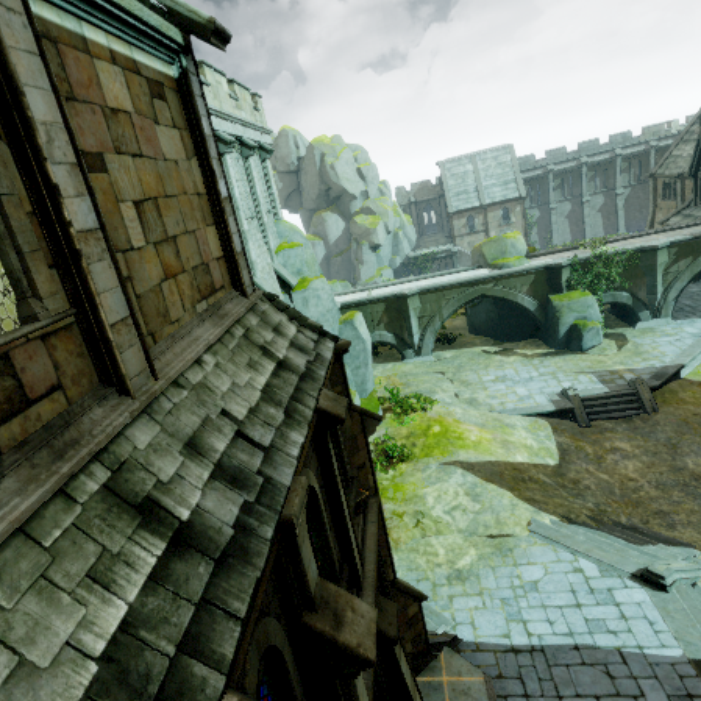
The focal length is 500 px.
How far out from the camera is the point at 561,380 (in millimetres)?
28325

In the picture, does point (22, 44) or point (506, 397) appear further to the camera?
point (506, 397)

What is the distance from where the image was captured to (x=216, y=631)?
3.32 m

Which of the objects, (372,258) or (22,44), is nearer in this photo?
(22,44)

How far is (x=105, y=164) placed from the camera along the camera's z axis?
5.13 meters

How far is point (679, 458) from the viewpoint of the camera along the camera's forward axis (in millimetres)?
21658

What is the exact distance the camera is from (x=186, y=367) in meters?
5.64

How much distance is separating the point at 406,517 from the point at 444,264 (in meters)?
47.9

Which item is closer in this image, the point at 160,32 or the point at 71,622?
the point at 71,622

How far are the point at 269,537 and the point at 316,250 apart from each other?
6207 centimetres

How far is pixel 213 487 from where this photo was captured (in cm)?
446

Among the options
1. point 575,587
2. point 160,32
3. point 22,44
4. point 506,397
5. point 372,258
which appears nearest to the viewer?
point 22,44

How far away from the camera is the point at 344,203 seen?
63926mm

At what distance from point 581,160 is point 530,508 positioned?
57826mm

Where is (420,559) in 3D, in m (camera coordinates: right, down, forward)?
(2.30, 7.12, 17.00)

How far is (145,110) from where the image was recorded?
6315 millimetres

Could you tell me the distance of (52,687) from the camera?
243 cm

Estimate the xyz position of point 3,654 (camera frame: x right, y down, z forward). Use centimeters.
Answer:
(-183, 161, 238)

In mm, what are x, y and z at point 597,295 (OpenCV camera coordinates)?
(14918, -3262, 32949)

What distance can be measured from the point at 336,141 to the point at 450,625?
60.0 meters

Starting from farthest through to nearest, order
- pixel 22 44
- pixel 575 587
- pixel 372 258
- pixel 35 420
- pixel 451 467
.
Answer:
pixel 372 258 → pixel 451 467 → pixel 575 587 → pixel 22 44 → pixel 35 420

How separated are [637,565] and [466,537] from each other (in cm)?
492

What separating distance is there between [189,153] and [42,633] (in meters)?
6.80
